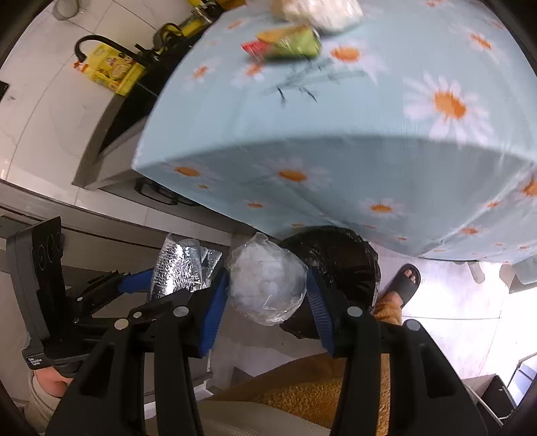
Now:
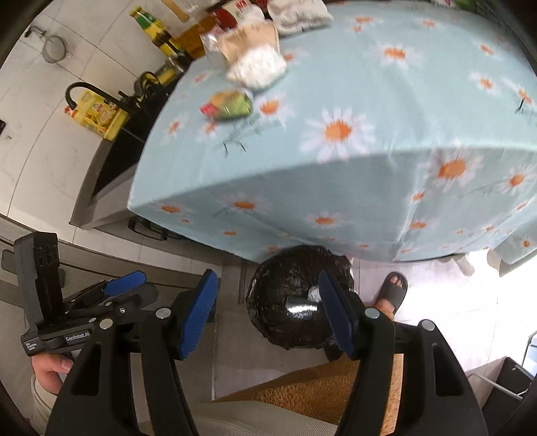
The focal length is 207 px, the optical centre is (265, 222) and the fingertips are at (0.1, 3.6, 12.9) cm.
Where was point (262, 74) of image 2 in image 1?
[336, 13]
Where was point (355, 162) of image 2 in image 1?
[465, 151]
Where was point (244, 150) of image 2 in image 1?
[313, 98]
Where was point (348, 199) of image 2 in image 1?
[425, 191]
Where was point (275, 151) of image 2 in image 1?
[367, 105]
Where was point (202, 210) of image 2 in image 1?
[229, 176]
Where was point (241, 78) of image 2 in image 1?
[308, 12]
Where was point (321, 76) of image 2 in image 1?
[408, 38]
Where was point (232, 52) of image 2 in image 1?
out of view
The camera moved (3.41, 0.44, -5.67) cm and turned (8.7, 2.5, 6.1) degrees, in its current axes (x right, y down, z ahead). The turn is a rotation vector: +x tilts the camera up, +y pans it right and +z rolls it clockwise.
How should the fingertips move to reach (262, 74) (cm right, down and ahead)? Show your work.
In image 1: (336, 13)
Lens distortion: too large to triangulate
Depth ≈ 16.3 cm
Right of the camera ≈ -0.3 cm
Down from the camera ≈ -14.4 cm
From the fingertips = (right, down, depth) - fingertips = (-0.3, -14.4, 16.3) - (0.1, 3.6, 12.9) = (-0.4, -18.0, 3.4) cm
Between the fingers? no
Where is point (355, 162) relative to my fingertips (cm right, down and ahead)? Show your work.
In image 1: (465, 151)
Lens distortion: too large to triangulate
Depth ≈ 12.6 cm
Right of the camera ≈ 6.0 cm
Down from the camera ≈ -4.0 cm
From the fingertips = (right, down, depth) - fingertips = (6.0, -4.0, 12.6) - (0.1, 3.6, 12.9) = (5.9, -7.6, -0.3) cm
Between the fingers? no
